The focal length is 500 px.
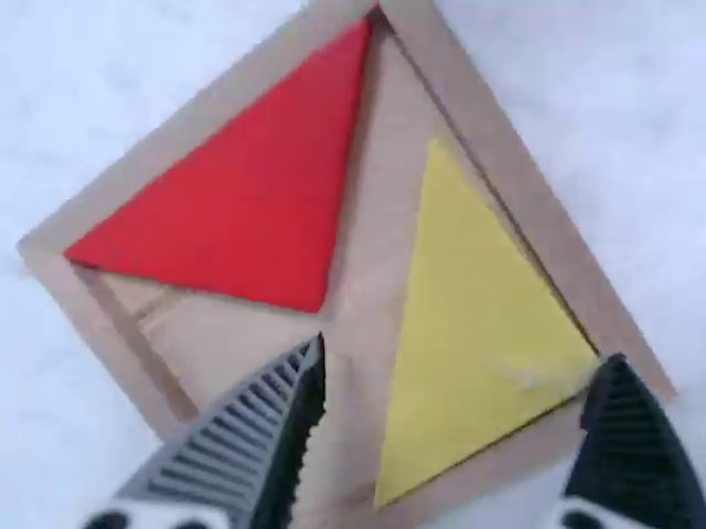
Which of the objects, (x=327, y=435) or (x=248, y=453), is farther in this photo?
(x=327, y=435)

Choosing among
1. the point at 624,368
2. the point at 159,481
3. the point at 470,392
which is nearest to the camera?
the point at 159,481

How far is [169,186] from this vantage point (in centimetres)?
12.5

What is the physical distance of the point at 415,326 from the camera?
126 millimetres

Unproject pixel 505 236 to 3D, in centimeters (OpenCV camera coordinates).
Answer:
(3.6, -0.7, 11.8)

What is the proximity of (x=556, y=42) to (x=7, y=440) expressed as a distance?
18.8cm

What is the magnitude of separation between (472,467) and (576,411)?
3.0 centimetres

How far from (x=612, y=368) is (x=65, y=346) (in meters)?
0.142

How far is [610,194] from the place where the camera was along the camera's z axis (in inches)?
4.37

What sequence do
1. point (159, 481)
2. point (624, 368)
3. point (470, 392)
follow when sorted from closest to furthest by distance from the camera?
point (159, 481) < point (624, 368) < point (470, 392)

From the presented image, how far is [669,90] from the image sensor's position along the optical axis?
0.105 m

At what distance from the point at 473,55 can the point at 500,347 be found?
68 millimetres

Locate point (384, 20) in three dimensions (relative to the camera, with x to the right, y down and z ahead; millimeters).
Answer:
(7, -55, 112)

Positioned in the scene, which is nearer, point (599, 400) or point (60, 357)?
point (599, 400)

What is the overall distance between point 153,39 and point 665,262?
13.0 cm

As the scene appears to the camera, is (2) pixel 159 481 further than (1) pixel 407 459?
No

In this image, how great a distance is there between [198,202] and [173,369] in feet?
0.159

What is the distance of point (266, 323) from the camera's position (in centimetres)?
13.2

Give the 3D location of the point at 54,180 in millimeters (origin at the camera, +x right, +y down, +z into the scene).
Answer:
(-78, -23, 132)

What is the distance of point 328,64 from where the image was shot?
113mm

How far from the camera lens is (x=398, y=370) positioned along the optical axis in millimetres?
129

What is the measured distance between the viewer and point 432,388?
0.422ft

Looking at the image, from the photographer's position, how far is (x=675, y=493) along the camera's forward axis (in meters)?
0.076
